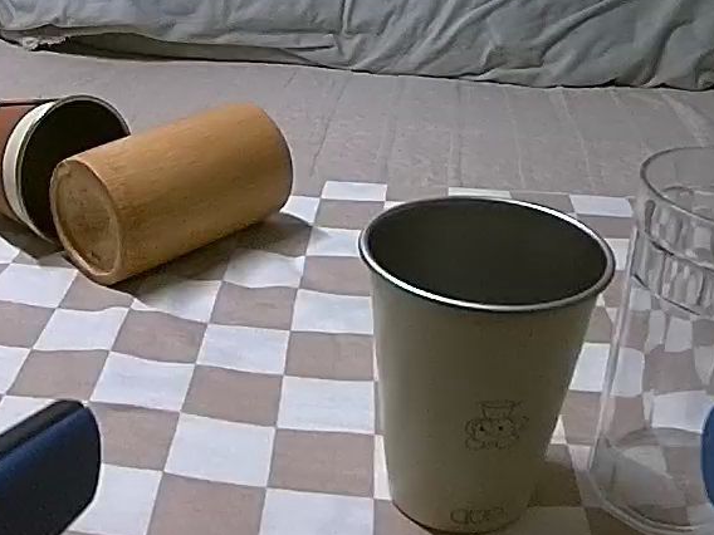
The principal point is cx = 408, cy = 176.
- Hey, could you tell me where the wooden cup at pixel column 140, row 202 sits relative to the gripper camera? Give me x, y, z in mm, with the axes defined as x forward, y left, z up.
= (441, 131, -13)
